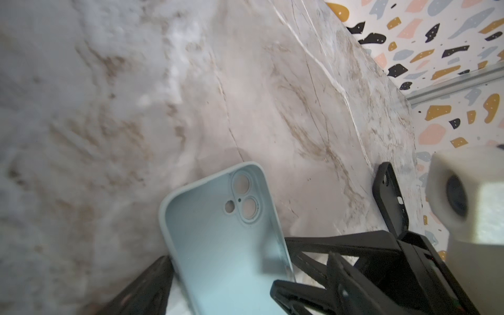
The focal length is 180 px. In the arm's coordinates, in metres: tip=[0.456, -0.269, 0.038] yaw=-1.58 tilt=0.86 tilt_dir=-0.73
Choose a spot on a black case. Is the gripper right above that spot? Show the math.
Black case: at (390, 199)
Spot straight below the gripper: (220, 253)
Offset right in the picture ≈ 0.331 m
Offset up in the picture ≈ 0.023 m
Picture right, in the arm's axes = (cos(yaw), sin(yaw)) = (cos(-1.58), sin(-1.58)) = (-0.009, -1.000)
Picture up, in the arm's axes = (-sin(yaw), cos(yaw)) = (1.000, -0.009)
Move = offset right × picture right + offset up × picture up = 0.331 × (-0.009, -1.000) + 0.023 × (1.000, -0.009) = (0.020, -0.331) m
Goal = tip + move = (0.456, -0.269) + (0.020, -0.331) = (0.476, -0.600) m
Length of the move = √(0.020² + (-0.331)²) = 0.332 m
Lined up (within 0.02 m)? 0.332 ≥ 0.02, so no
